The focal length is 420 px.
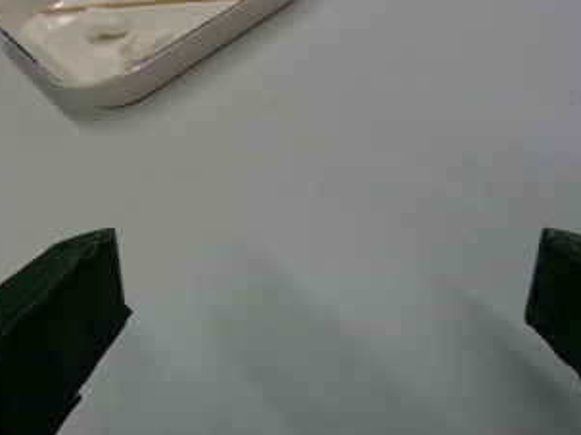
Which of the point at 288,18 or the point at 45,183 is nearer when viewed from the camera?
the point at 45,183

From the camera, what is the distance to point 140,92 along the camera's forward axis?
18.8cm

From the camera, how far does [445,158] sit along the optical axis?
0.145 m

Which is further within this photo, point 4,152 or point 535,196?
point 4,152

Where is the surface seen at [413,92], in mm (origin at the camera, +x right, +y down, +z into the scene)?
(49, -50, 167)

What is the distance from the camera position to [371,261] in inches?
4.95

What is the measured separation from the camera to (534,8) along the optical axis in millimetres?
188

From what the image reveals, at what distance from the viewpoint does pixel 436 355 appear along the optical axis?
0.107 metres

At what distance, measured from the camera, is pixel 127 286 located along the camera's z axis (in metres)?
0.133

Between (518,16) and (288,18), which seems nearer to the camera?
(518,16)

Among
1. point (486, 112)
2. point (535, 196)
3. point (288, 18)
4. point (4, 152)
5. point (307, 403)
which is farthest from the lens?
point (288, 18)

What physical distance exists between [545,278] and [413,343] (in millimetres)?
40

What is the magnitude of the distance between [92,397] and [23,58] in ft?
0.686

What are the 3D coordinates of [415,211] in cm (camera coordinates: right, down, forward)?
(4.0, -0.2, 13.4)

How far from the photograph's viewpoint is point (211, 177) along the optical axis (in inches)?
6.16

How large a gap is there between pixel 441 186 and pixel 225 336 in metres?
0.084

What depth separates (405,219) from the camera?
13.3cm

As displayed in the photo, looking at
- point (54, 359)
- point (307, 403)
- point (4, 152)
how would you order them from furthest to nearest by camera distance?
point (4, 152) > point (307, 403) > point (54, 359)

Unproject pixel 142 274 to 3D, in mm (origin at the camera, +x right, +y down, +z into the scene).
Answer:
(-48, 19, 135)

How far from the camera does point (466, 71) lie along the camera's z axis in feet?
0.556

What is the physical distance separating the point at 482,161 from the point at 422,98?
1.51 inches

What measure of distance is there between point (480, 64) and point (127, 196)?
15.1cm
